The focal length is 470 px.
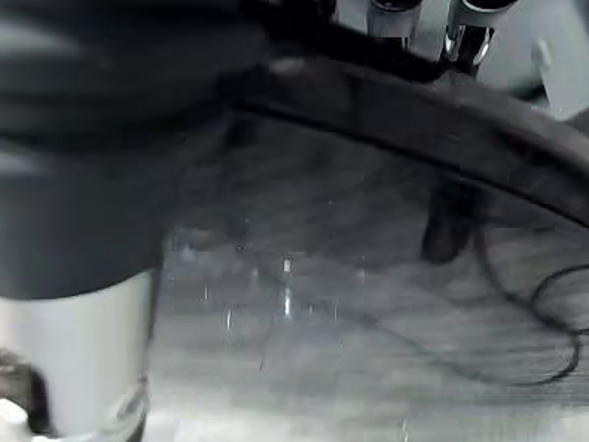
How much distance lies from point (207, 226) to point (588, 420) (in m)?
0.561

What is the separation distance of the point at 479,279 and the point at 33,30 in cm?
10.8

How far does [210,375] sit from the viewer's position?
0.266 meters

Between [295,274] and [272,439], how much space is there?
2.271ft

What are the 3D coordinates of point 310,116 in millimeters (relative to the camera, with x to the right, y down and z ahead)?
(3, -17, 77)

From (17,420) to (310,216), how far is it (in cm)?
6.2

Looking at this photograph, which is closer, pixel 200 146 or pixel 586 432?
pixel 200 146

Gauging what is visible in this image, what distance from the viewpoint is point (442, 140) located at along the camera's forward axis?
8.1 centimetres

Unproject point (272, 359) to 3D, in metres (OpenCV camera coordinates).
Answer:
(-0.010, 0.066, 0.225)

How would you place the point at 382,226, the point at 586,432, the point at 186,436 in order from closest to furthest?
the point at 382,226 → the point at 586,432 → the point at 186,436

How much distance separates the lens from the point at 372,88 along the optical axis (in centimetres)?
7.7

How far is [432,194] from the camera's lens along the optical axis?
0.091 metres

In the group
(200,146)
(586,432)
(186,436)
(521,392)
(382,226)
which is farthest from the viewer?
(186,436)

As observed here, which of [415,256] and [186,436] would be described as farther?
[186,436]

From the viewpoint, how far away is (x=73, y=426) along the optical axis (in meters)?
0.082

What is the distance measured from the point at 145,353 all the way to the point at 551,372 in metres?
0.179

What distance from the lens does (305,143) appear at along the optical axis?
0.082 metres

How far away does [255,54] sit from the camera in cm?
6.6

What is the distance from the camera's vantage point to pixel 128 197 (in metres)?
0.063

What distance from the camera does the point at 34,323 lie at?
0.067 metres

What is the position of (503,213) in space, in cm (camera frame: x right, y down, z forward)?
(4.3, -0.2, 9.4)

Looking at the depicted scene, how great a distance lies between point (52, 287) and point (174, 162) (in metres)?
0.023

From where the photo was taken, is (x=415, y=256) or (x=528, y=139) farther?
(x=415, y=256)
